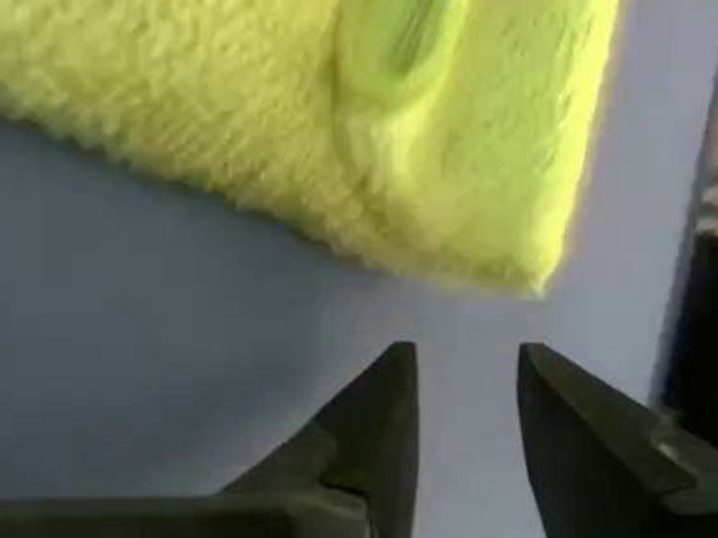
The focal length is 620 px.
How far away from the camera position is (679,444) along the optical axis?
6.6cm

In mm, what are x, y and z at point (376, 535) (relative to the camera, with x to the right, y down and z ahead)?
(2, 27, 62)

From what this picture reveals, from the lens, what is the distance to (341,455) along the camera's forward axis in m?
0.067

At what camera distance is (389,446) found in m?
0.070

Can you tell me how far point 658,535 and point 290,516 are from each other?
0.039 m

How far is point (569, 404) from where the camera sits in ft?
0.255

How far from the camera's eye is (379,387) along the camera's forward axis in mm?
86

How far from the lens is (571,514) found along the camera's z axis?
0.078 meters

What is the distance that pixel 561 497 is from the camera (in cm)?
8.1

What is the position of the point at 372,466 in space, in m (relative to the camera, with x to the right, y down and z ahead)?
(0.002, 0.021, 0.064)

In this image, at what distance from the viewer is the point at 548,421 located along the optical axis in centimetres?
8.5

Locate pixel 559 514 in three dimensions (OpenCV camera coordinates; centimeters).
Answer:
(2.8, 3.4, 8.2)

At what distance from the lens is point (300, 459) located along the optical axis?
6.6 centimetres
